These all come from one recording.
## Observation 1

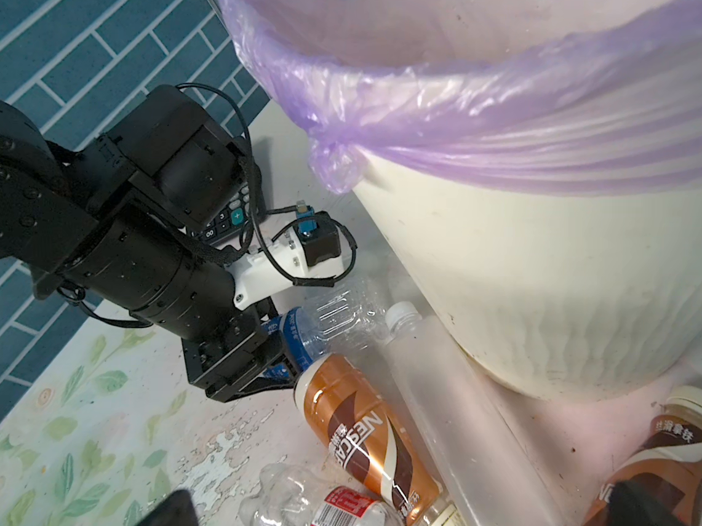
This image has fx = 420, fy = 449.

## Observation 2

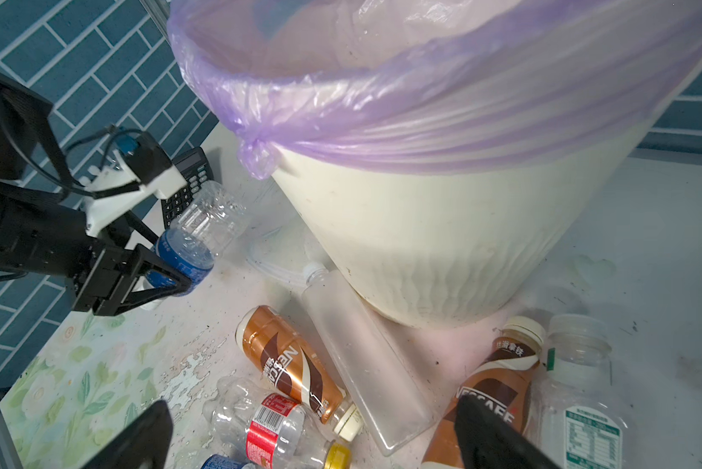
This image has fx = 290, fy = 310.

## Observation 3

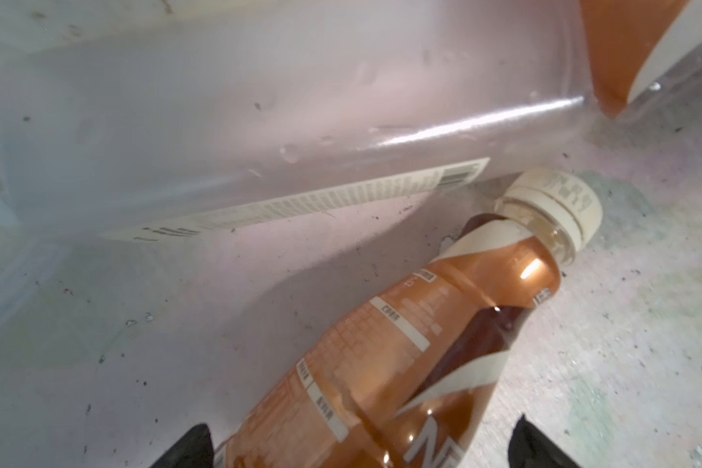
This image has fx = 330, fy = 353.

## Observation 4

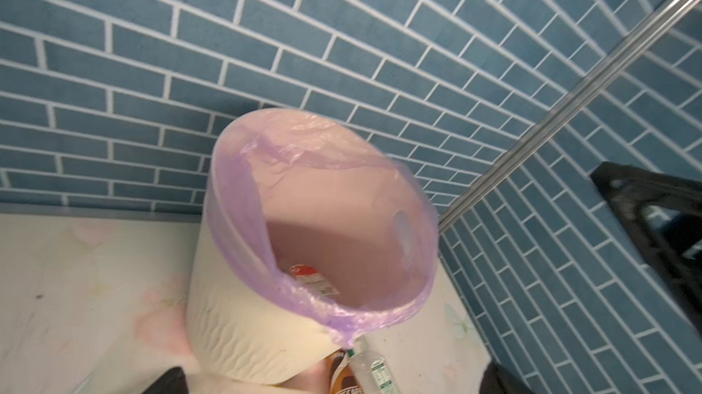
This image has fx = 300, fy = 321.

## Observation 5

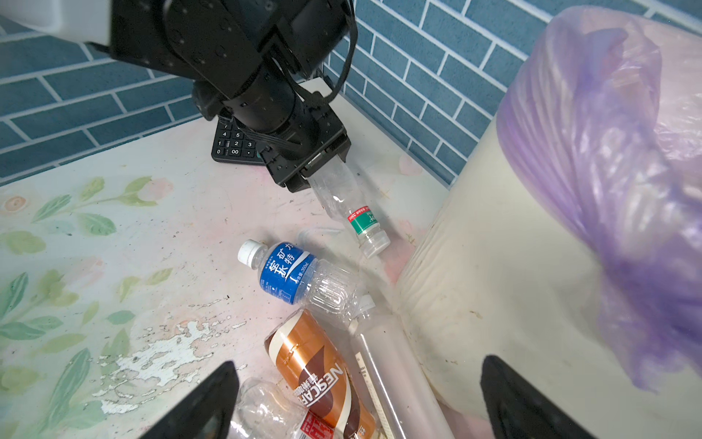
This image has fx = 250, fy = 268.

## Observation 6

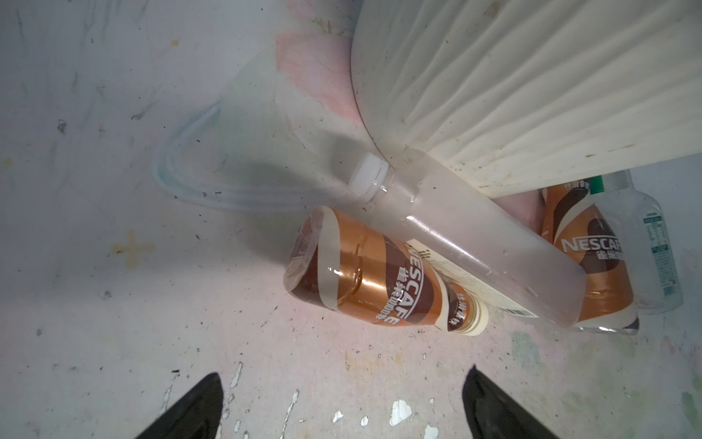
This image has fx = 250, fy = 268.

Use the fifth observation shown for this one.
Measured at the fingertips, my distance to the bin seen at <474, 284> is 10.1 centimetres.
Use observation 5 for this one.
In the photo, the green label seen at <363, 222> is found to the right of the gripper.
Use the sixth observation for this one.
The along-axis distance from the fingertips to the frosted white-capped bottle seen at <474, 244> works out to 9.0 centimetres.
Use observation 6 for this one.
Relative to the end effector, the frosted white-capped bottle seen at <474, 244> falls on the right.
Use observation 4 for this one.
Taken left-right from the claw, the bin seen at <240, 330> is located 9.0 centimetres to the left.
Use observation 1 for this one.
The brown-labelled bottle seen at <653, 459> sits 24.2 centimetres from the gripper's fingertips.
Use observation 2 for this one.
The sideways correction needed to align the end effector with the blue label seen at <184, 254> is 13.8 centimetres to the left.
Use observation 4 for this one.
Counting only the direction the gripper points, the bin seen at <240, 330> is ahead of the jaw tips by 15.7 centimetres.
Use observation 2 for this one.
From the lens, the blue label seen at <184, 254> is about 32.5 centimetres away.
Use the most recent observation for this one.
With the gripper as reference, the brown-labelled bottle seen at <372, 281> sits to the right.
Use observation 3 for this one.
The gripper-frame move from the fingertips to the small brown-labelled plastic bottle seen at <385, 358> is 0.8 centimetres to the right, 2.2 centimetres up and 0.6 centimetres forward.
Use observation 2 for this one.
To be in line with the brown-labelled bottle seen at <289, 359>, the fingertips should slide 2.0 centimetres to the left.
